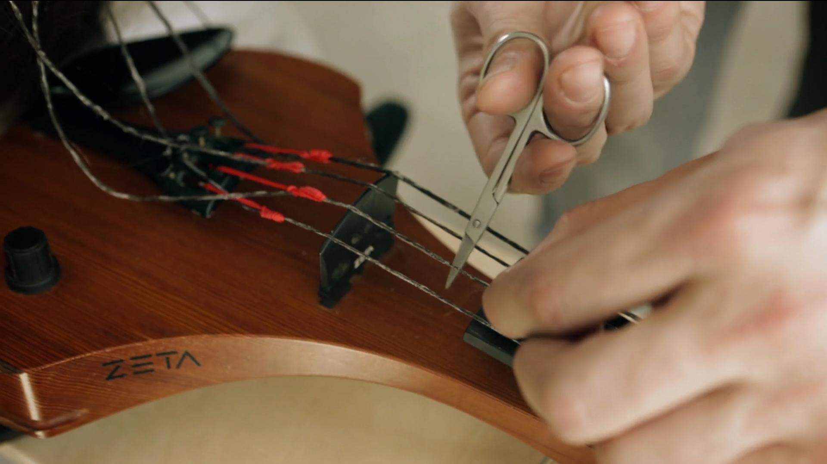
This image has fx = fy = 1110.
the scissors at (x=514, y=148) len ... 9.0 centimeters.
depth of the scissors at (x=514, y=148) ... 38.2 centimeters.
width (the scissors at (x=514, y=148)) ... 4.0 centimeters.
